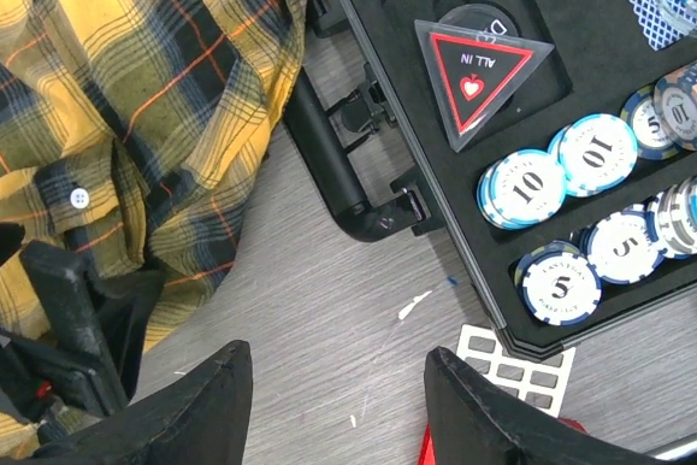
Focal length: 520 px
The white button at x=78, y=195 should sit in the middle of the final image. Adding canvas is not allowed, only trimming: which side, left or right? right
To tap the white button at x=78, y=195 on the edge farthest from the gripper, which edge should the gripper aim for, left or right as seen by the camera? left
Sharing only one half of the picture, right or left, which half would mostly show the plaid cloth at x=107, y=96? left
